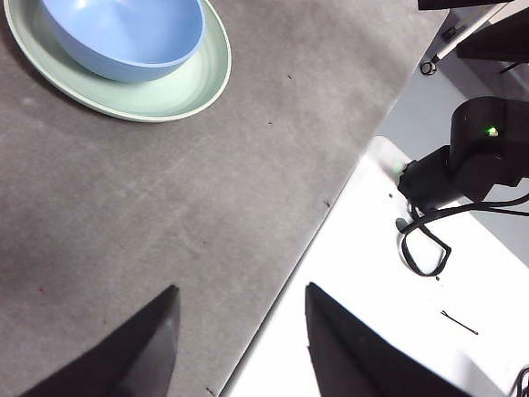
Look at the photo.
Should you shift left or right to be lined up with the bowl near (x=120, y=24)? left
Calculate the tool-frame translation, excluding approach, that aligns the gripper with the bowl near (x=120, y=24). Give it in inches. left by 4.6 inches and up by 3.4 inches
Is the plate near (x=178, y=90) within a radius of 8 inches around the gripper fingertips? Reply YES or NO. NO
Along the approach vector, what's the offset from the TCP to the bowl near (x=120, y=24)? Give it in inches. 12.7 inches
